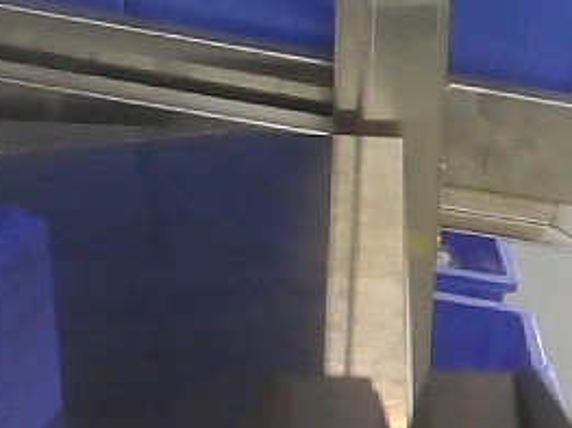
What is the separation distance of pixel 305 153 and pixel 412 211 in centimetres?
9.0

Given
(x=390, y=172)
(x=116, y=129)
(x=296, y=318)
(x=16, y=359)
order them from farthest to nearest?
(x=116, y=129) → (x=390, y=172) → (x=296, y=318) → (x=16, y=359)

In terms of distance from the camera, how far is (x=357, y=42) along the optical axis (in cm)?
59.2

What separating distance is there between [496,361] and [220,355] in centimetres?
92.2

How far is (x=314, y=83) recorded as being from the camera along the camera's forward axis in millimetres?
648

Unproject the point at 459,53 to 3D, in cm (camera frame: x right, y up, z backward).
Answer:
(10.9, 10.2, -66.9)

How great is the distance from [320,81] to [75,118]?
0.143 m

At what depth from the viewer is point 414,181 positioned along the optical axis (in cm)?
62.7

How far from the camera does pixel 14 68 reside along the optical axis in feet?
2.080

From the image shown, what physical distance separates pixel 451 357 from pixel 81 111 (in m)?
0.780

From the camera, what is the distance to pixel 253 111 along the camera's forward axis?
24.66 inches

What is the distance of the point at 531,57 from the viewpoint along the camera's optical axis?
0.665 metres

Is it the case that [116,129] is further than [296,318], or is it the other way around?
[116,129]

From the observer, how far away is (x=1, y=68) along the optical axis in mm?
631

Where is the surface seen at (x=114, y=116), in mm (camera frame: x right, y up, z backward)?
(-97, 56, -623)

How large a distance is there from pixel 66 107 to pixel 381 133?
0.178 m

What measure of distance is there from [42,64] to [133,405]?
34.1cm

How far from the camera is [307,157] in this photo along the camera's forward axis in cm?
57.4

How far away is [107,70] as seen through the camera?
2.163ft

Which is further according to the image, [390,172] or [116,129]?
[116,129]

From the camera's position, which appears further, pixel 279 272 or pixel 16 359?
pixel 279 272

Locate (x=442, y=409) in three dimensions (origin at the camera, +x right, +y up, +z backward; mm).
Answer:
(15, -19, -106)

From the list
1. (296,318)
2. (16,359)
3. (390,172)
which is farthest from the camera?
(390,172)
